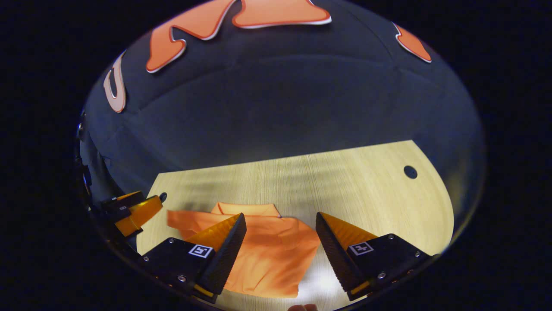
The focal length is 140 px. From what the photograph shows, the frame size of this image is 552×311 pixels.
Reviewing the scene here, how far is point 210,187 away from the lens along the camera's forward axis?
0.378 meters

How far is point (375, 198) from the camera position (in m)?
0.245

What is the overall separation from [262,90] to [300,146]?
0.199 m

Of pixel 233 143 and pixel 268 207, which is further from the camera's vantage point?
pixel 233 143

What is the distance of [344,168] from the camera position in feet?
1.098

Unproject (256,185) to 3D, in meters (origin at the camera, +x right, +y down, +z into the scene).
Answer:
(-0.054, 0.077, 0.357)

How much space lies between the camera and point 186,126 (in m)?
0.289

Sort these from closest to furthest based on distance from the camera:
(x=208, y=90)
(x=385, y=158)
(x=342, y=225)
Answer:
(x=342, y=225)
(x=208, y=90)
(x=385, y=158)

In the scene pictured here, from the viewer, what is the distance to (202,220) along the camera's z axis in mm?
283

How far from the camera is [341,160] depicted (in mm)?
357

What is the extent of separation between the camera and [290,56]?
0.546 feet

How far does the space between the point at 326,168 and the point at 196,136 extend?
1.180 ft

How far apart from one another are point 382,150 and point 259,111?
38.3cm

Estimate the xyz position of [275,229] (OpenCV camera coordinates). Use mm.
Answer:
(-3, 161, 250)

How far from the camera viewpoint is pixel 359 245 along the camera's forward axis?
63 millimetres

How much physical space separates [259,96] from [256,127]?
89mm

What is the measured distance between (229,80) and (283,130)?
0.177 metres

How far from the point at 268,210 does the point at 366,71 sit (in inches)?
15.25

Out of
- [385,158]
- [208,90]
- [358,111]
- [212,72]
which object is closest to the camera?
[212,72]

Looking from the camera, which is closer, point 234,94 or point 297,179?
point 234,94

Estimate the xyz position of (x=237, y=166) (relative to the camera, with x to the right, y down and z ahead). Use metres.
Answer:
(-0.123, 0.026, 0.425)

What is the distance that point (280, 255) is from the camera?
0.204m

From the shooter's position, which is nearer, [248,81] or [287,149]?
[248,81]
